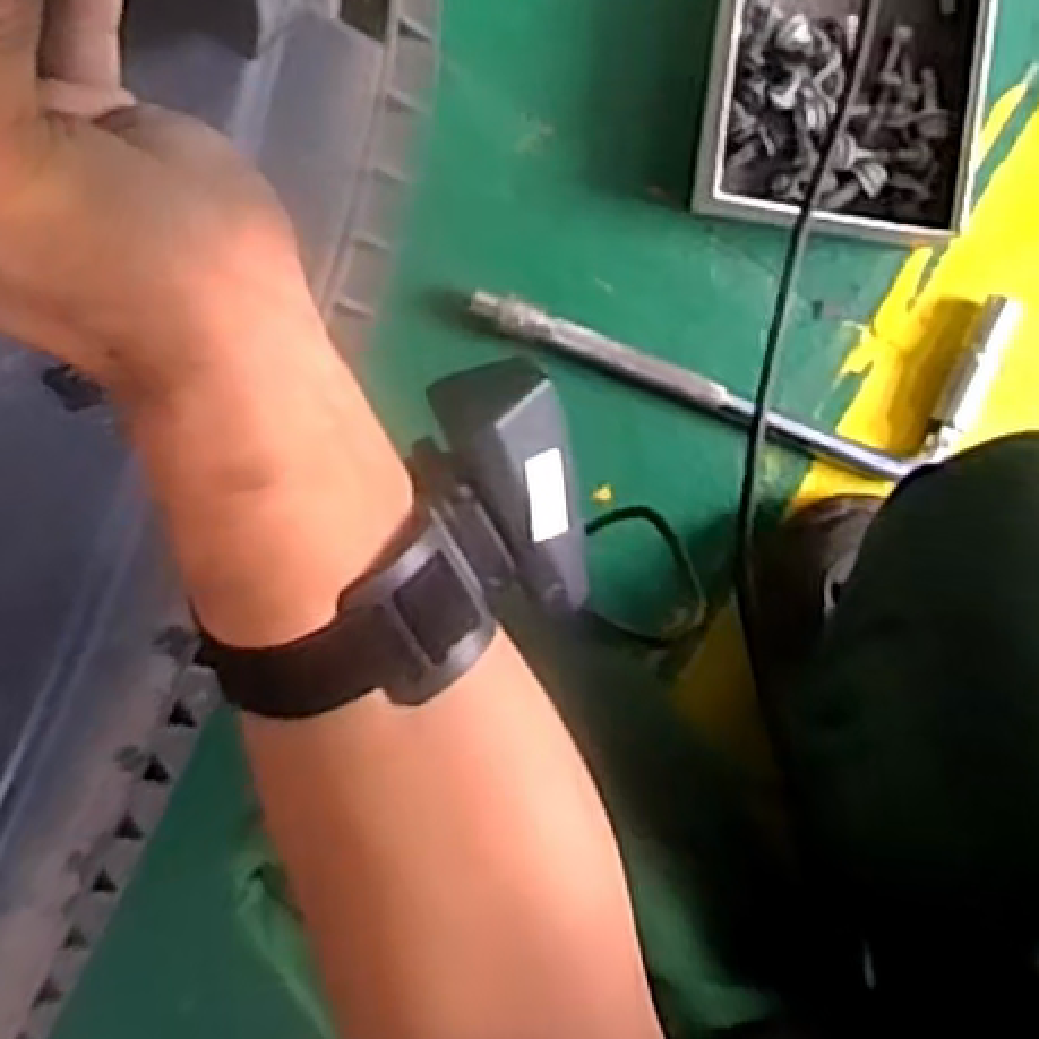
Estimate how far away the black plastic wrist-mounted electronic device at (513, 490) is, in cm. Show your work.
Endpoints: (507, 356), (562, 613)
Physical size ~ 7.1 cm
Size in the image = sqrt((562 - 507)**2 + (613 - 356)**2) = 263 px
Focal length ~ 1380 px
Distance from the camera = focal length * physical size / size in the image = 1380 * 7.1 / 263 = 37.3 cm
